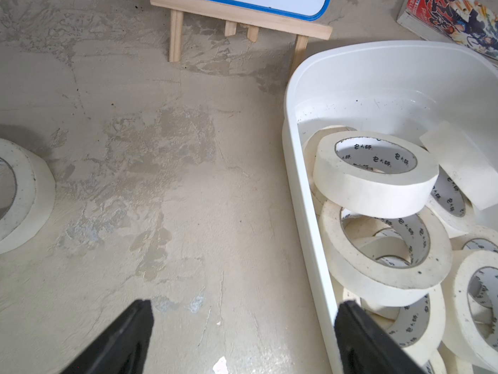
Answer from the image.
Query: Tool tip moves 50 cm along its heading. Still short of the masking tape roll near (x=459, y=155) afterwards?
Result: Nope.
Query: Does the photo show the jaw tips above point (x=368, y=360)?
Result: Yep.
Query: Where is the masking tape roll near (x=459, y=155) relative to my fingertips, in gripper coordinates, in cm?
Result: Right by 29.2 cm, down by 3.4 cm, forward by 24.0 cm.
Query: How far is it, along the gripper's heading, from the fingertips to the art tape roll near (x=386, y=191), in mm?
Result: Roughly 120 mm.
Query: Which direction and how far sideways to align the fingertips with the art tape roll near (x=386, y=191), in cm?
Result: Right by 12.4 cm.
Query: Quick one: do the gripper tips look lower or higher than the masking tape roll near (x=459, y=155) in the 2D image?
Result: Lower.
